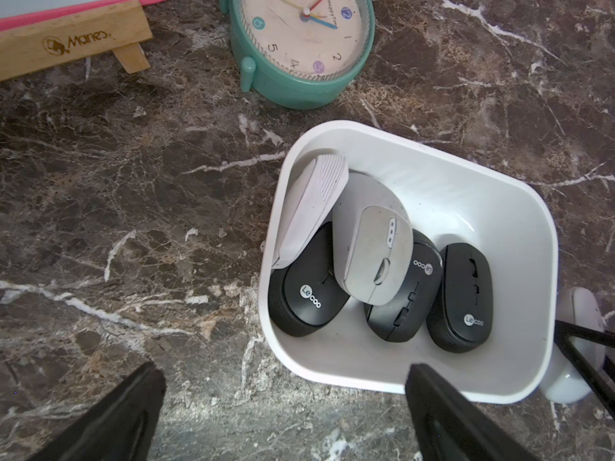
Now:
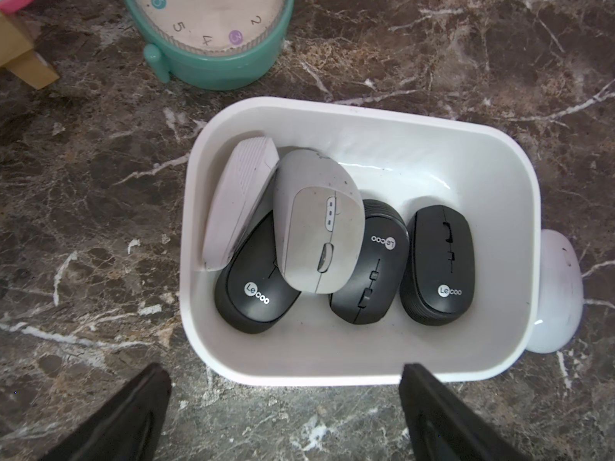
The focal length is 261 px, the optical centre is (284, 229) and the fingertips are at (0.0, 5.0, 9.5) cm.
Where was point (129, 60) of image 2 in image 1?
[215, 66]
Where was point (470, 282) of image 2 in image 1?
[489, 316]
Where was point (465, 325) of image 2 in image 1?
[484, 355]
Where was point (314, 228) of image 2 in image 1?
[377, 242]
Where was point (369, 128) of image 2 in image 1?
[425, 165]
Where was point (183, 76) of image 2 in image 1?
[263, 89]
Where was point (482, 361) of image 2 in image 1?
[503, 387]
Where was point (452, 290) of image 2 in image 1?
[476, 320]
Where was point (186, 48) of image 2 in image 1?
[280, 67]
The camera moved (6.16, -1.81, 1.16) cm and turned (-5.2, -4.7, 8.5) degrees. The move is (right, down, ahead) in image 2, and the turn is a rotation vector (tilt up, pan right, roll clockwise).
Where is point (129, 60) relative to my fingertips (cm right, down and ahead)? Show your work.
Match in image 1: (215, 66)
Lens distortion: small
With the camera's turn undone = (215, 66) rotated by (5.2, 4.7, -8.5) degrees = (208, 47)
Shift in x = 208 − 129 = 79 px
Pixels from centre = 208 − 284 = -76 px
Depth = (focal length × move right − pixels from centre × move ahead) / shift = (261 × 6.16 − (-76) × 1.16) / 79 = (1607.76 − (-88.16)) / 79 = 1695.92 / 79 = 21.5 cm
Right of the camera ≈ -12.8 cm
Down from the camera ≈ -13.1 cm
Offset = (right, down, depth) − fingertips = (-12.8, -13.1, 21.5) − (0.0, 5.0, 9.5) = (-12.8, -18.1, 12.0) cm
If I closed now, would that point be between the fingertips? no
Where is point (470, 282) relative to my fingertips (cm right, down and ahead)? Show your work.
Match in image 1: (489, 316)
Lens distortion: small
With the camera's turn undone = (489, 316) rotated by (5.2, 4.7, -8.5) degrees = (531, 262)
Shift in x = 531 − 470 = 61 px
Pixels from centre = 531 − 284 = 247 px
Depth = (focal length × move right − pixels from centre × move ahead) / shift = (261 × 6.16 − 247 × 1.16) / 61 = (1607.76 − 286.52) / 61 = 1321.24 / 61 = 21.7 cm
Right of the camera ≈ 15.6 cm
Down from the camera ≈ 4.1 cm
Offset = (right, down, depth) − fingertips = (15.6, 4.1, 21.7) − (0.0, 5.0, 9.5) = (15.6, -0.9, 12.2) cm
If I closed now, would that point be between the fingertips? no
